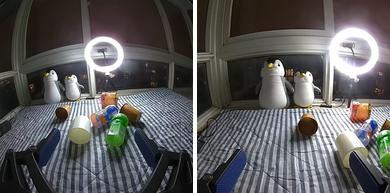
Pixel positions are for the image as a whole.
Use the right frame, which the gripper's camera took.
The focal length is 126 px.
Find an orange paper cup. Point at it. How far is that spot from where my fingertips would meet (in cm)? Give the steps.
Where the fingertips would meet: at (297, 145), depth ~ 13.1 cm
Orange paper cup: at (308, 124), depth ~ 46.0 cm
Ahead = object depth - fingertip depth = 46.0 - 13.1 = 32.9 cm
Right of the fingertips ~ 3.8 cm
Down from the fingertips ~ 0.8 cm
Distance = sqrt(ahead**2 + right**2 + down**2) = sqrt(32.9**2 + 3.8**2 + 0.8**2) = 33.1 cm
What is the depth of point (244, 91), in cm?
81.8
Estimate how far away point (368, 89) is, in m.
0.818
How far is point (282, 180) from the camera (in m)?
0.281
